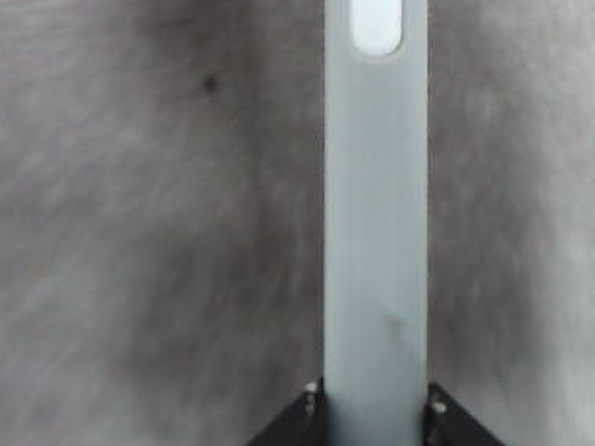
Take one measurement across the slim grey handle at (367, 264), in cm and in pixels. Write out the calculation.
Actual span: about 1.7 cm
Endpoints: (325, 264), (428, 265)
Span in the image = sqrt((428 - 325)^2 + (265 - 264)^2) = 103 px
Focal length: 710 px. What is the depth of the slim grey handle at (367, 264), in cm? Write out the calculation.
Depth = focal length * actual span / span in the image = 710 * 1.7 / 103 = 11.7 cm
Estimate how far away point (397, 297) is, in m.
0.118
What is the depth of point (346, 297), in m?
0.119
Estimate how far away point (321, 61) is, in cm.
17.0
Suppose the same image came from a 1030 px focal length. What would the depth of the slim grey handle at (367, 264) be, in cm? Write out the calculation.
Depth = focal length * actual span / span in the image = 1030 * 1.7 / 103 = 17.0 cm
